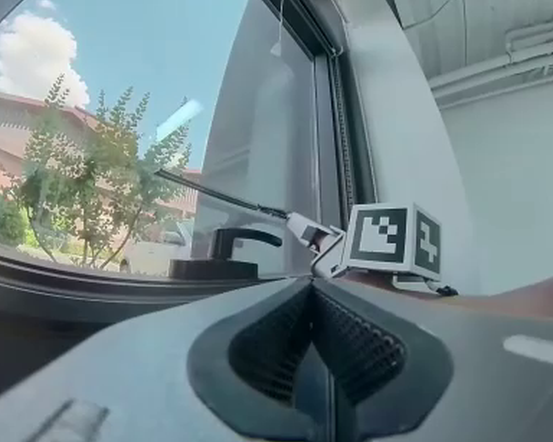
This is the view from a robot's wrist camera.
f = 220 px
Query: Depth reading at the surface at 327,222 (mm)? Reply in plain English.
Result: The depth is 537 mm.
Query: Depth reading at the surface at 376,81 (mm)? Reply in plain English.
Result: The depth is 568 mm.
Query: Depth reading at the surface at 205,268 (mm)? Reply in plain English.
Result: The depth is 233 mm.
Query: Depth reading at the surface at 147,2 (mm)? Reply in plain English.
Result: The depth is 236 mm.
Query: Depth reading at the surface at 432,130 (mm)? Reply in plain English.
Result: The depth is 447 mm.
Query: Depth reading at the surface at 360,89 (mm)? Reply in plain English.
Result: The depth is 602 mm.
